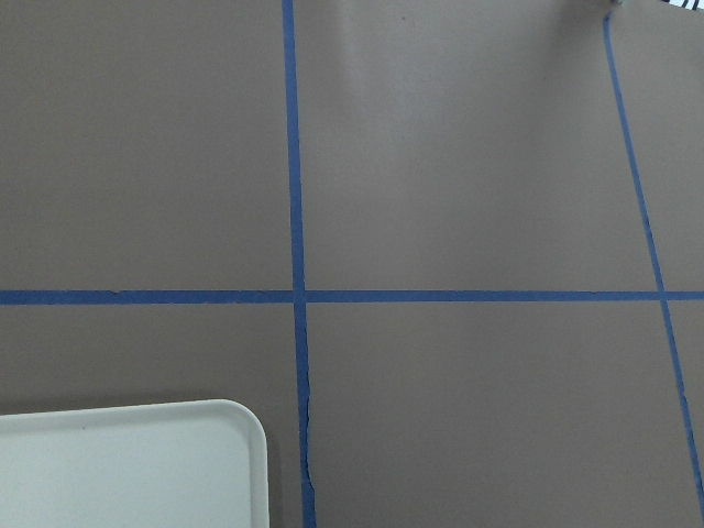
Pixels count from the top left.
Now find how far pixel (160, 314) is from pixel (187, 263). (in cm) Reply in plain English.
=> Roughly 4.2 cm in a straight line.
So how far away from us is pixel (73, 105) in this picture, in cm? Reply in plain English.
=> Depth: 38.1 cm.
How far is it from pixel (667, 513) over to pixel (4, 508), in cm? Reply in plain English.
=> Roughly 54.5 cm in a straight line.
